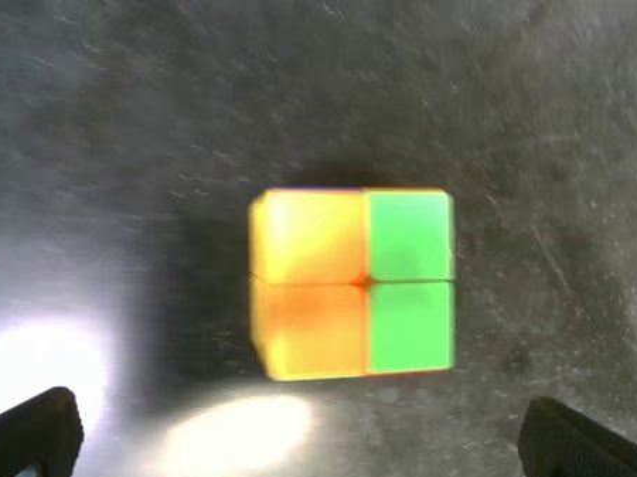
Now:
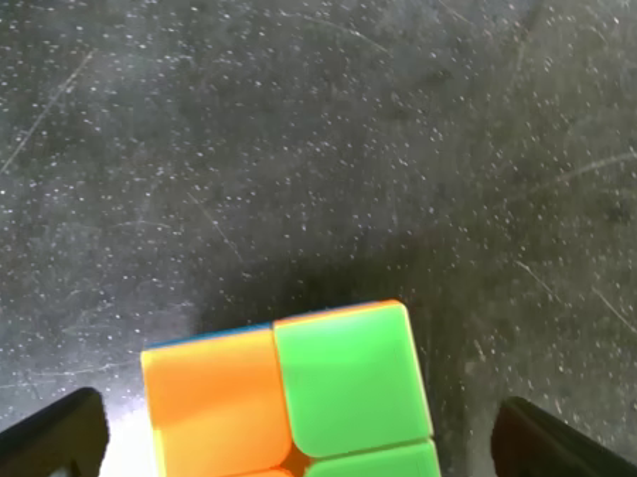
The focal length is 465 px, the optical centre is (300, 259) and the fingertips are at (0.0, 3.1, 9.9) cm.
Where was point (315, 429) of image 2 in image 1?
[383, 262]
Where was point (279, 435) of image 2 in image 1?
[357, 262]
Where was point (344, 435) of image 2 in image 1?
[400, 269]
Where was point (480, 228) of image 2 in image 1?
[468, 166]
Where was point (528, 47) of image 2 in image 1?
[529, 38]
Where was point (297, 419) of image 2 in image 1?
[373, 254]
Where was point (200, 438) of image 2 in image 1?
[305, 256]
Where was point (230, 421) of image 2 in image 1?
[327, 248]
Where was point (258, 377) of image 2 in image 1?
[348, 222]
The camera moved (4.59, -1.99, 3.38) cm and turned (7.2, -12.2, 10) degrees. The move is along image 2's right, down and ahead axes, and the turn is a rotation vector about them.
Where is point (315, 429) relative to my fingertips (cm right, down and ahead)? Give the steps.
In image 1: (383, 262)
Lens distortion: small
Without the rotation = (383, 262) rotated by (-7.2, 12.2, -10) degrees = (496, 298)
Shift in x = 496 − 315 = 181 px
Pixels from centre = 496 − 300 = 196 px
Depth = (focal length × move right − pixels from centre × move ahead) ÷ shift = (465 × 4.59 − 196 × 3.38) ÷ 181 = (2134.35 − 662.48) ÷ 181 = 1471.87 ÷ 181 = 8.1 cm
Right of the camera = (x − centre x) × depth ÷ focal length = (315 − 300) × 8.1 ÷ 465 = 0.3 cm
Down from the camera = (y − centre y) × depth ÷ focal length = (429 − 259) × 8.1 ÷ 465 = 3.0 cm
From the fingertips = (right, down, depth) − fingertips = (0.3, 3.0, 8.1) − (0.0, 3.1, 9.9) = (0.3, -0.1, -1.8) cm
Between the fingers? yes
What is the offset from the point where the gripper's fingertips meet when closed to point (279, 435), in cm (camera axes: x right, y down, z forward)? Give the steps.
In image 1: (357, 262)
Lens distortion: small
Without the rotation = (357, 262) rotated by (-7.2, 12.2, -10) degrees = (467, 303)
Shift in x = 467 − 279 = 188 px
Pixels from centre = 467 − 300 = 167 px
Depth = (focal length × move right − pixels from centre × move ahead) ÷ shift = (465 × 4.59 − 167 × 3.38) ÷ 188 = (2134.35 − 564.46) ÷ 188 = 1569.89 ÷ 188 = 8.4 cm
Right of the camera = (x − centre x) × depth ÷ focal length = (279 − 300) × 8.4 ÷ 465 = -0.4 cm
Down from the camera = (y − centre y) × depth ÷ focal length = (435 − 259) × 8.4 ÷ 465 = 3.2 cm
From the fingertips = (right, down, depth) − fingertips = (-0.4, 3.2, 8.4) − (0.0, 3.1, 9.9) = (-0.4, 0.1, -1.5) cm
Between the fingers? yes
